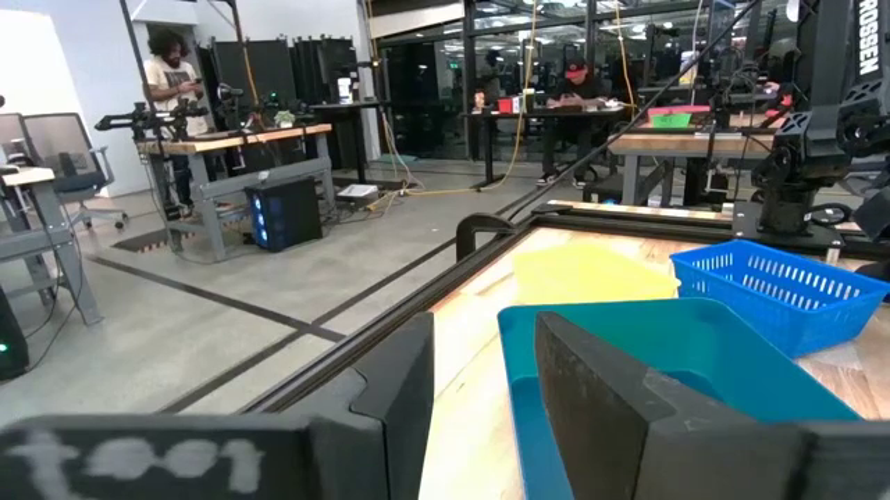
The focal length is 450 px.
<question>does the gripper need to shift left to line up with the blue basket at (x=816, y=314)
(Y/N)</question>
<answer>N</answer>
<question>How much reach is still needed along the approach axis to get level with the blue basket at (x=816, y=314) in m?</question>
<answer>~0.234 m</answer>
